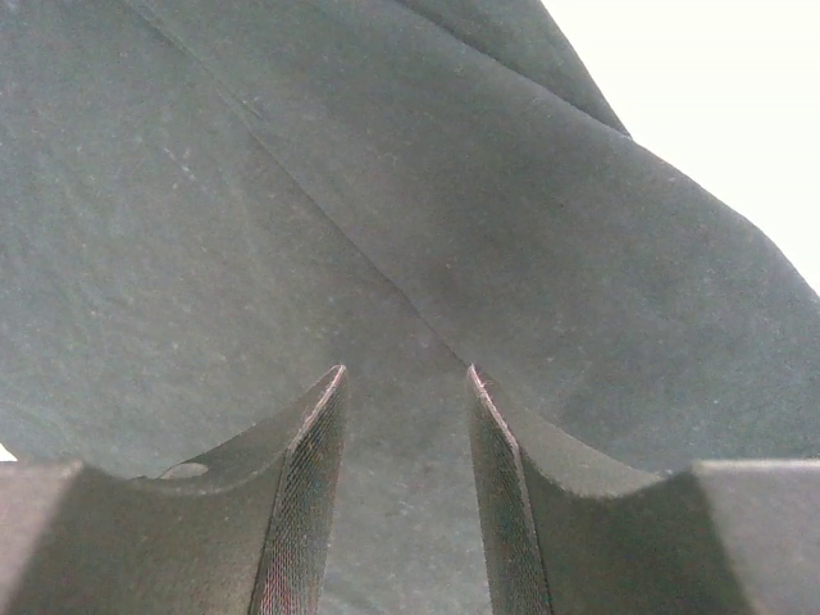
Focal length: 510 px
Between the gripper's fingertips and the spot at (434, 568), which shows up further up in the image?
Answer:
The gripper's fingertips are further up in the image.
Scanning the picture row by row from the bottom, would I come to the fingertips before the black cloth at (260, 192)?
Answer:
Yes.
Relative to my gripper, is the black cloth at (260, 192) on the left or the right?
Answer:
Left, no doubt.
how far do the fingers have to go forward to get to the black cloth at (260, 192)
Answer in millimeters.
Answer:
98mm along the approach axis.
